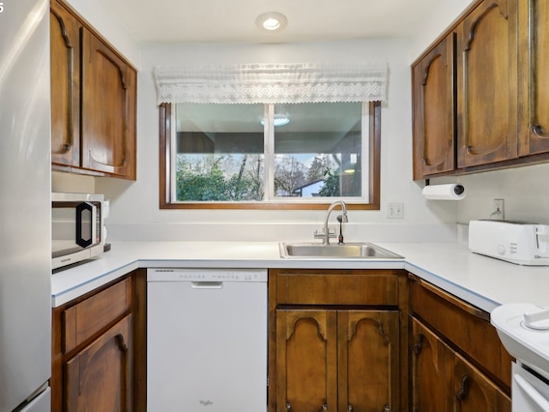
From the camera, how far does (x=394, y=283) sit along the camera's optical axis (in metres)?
1.42

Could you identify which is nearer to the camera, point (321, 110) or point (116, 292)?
point (116, 292)

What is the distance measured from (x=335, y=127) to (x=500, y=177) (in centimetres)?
102

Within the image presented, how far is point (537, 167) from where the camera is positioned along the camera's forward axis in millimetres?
1387

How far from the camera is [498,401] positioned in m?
0.85

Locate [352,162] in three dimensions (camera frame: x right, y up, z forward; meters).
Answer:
(0.56, 0.31, 2.13)

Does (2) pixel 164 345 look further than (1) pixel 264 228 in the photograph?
No

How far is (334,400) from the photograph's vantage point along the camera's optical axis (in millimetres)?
1401

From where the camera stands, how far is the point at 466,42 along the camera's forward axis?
143 centimetres

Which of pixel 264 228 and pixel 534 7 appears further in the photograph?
pixel 264 228

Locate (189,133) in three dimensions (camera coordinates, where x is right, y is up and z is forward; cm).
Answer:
(-63, 53, 214)

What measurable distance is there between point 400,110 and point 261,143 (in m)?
0.99

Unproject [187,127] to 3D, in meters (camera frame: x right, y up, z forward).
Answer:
(-0.65, 0.58, 2.14)

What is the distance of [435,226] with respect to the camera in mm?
2014

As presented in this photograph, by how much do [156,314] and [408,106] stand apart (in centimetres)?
202

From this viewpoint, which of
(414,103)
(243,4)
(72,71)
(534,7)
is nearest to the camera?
(534,7)

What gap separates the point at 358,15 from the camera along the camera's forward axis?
1.76 meters

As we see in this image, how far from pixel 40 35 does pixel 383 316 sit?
1.60 meters

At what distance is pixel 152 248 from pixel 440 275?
1495 mm

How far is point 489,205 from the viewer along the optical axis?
66.9 inches

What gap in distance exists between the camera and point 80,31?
1.40 m

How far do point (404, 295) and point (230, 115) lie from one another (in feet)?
5.27

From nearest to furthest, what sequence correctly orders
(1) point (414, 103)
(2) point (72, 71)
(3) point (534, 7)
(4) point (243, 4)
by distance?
(3) point (534, 7)
(2) point (72, 71)
(4) point (243, 4)
(1) point (414, 103)
